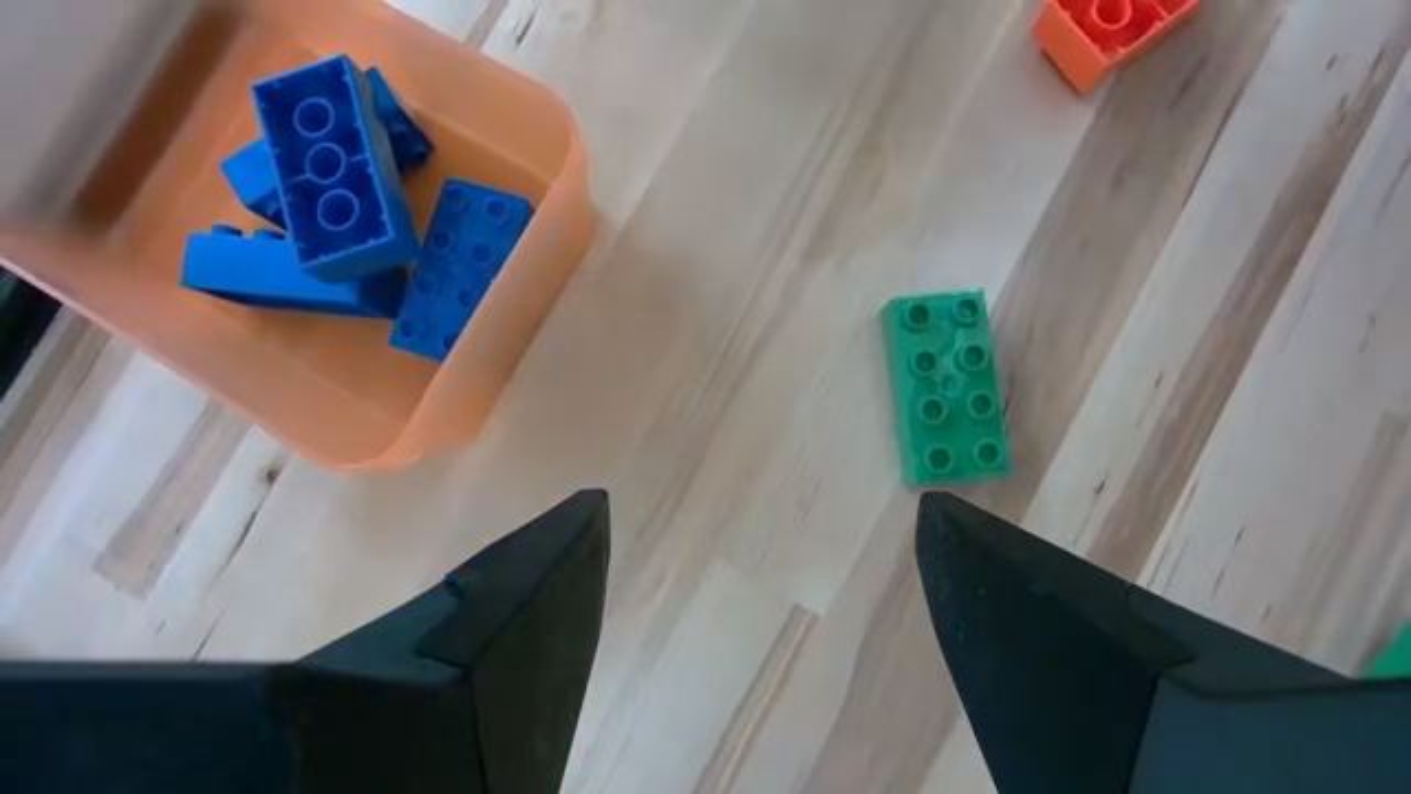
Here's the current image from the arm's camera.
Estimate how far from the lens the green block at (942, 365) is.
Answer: It's about 23.8 centimeters away.
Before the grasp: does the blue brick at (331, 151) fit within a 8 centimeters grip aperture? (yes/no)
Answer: Yes.
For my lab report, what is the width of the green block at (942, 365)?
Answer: Approximately 3.4 centimeters.
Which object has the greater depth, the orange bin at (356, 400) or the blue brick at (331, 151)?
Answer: It's the orange bin.
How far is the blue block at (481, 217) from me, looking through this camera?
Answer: Estimated at 24.9 centimeters.
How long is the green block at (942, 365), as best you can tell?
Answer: 6.2 centimeters end to end.
